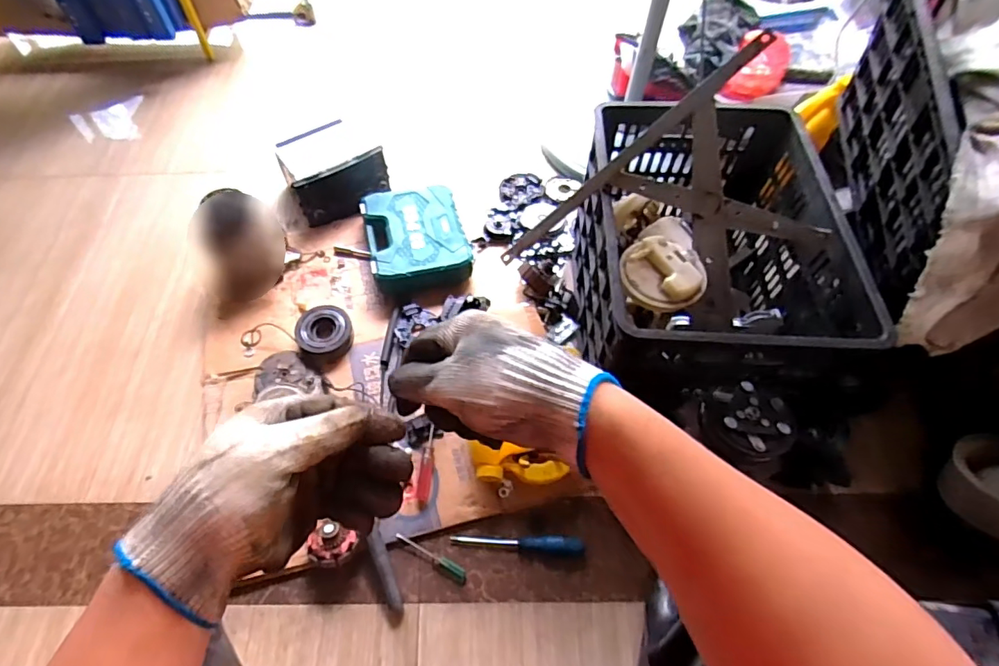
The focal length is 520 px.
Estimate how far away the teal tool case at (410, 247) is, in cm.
107.1
